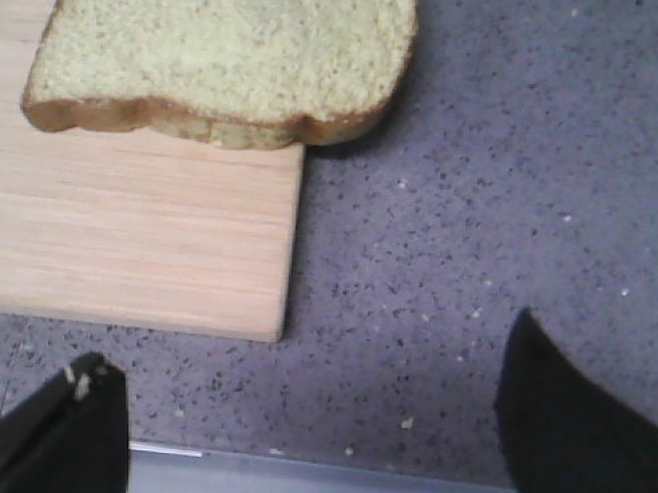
In camera coordinates, point (143, 90) has a depth of 23.8 cm.
Seen from the camera, point (313, 332) lies at a depth of 24.4 cm.
The camera sees point (491, 289) at a depth of 25.5 cm.
Of the pair point (591, 309) and point (617, 30), the one farther out is point (617, 30).
Looking through the camera, point (260, 16) is about 25.4 cm away.
Point (318, 315) is at a depth of 24.7 cm.
